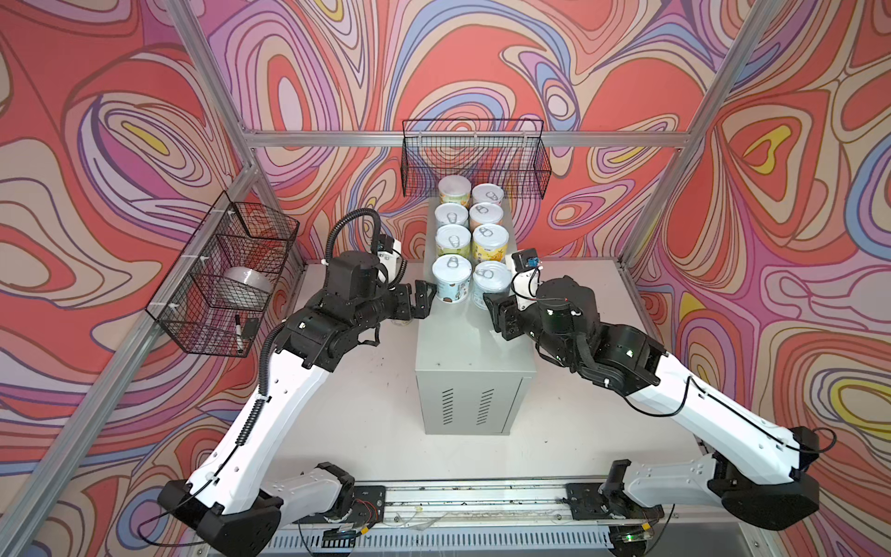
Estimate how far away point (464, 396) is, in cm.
66.7
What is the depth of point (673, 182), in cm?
101.7
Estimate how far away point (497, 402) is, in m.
0.687
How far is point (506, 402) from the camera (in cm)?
68.7
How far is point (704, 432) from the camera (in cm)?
42.0
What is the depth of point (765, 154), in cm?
71.8
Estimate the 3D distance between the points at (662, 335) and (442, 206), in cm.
83.6
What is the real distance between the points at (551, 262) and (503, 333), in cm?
77.7
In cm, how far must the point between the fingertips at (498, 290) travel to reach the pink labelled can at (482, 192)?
28.9
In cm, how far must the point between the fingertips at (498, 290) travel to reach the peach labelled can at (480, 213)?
21.3
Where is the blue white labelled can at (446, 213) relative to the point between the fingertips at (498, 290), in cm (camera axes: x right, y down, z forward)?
-9.8, -17.3, 11.8
